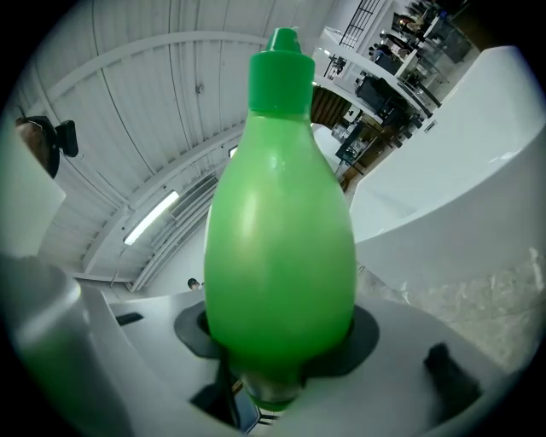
- Give me the depth of the point at <213, 152>. Report lengths in m.
- 2.44 m.
- how far away is the point at <226, 125> from the point at <234, 143>
Report lengths in m.
- 0.59 m.
- Range to the point at <171, 287> in m?
- 2.27 m.
